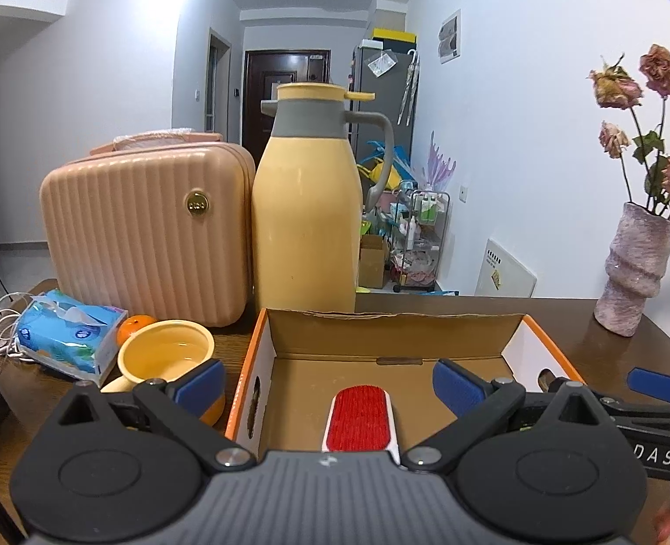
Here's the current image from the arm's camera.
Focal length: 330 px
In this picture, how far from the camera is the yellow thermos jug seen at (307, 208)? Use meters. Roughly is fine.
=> Approx. 0.35 meters.
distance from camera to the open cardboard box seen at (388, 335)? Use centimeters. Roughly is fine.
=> Approx. 37 centimeters.
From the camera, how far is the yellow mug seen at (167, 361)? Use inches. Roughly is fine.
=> Approx. 12 inches.
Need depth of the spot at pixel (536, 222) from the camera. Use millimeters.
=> Approx. 1064 millimeters.
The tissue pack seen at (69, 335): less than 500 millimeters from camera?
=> Yes.
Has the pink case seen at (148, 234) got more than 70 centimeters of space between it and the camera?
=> No.
